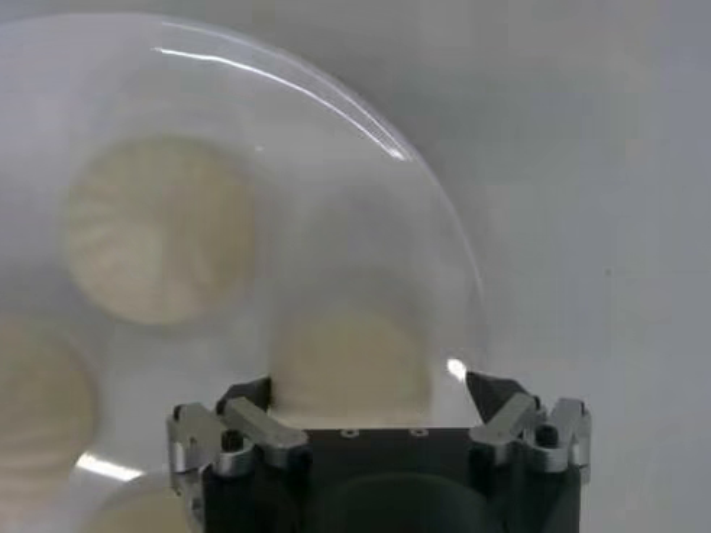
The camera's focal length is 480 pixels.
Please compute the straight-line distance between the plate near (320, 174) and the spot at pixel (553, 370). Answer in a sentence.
The real-world distance between the plate near (320, 174) and the spot at pixel (553, 370) is approximately 17.4 centimeters.
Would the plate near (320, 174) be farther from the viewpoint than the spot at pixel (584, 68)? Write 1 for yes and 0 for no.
0
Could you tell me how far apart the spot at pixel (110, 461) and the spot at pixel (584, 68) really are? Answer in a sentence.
Between the spot at pixel (110, 461) and the spot at pixel (584, 68), the distance is 32.7 centimeters.
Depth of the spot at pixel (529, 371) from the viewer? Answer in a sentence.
In camera coordinates, the spot at pixel (529, 371) has a depth of 27.2 centimeters.
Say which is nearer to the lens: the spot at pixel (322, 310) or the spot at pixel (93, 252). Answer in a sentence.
Between the spot at pixel (322, 310) and the spot at pixel (93, 252), the one more in the foreground is the spot at pixel (93, 252).
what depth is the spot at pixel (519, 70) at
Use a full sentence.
The distance from the camera to the spot at pixel (519, 70) comes out to 27.1 centimeters.
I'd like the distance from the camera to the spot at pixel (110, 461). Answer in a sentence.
The spot at pixel (110, 461) appears at a camera distance of 21.4 centimeters.
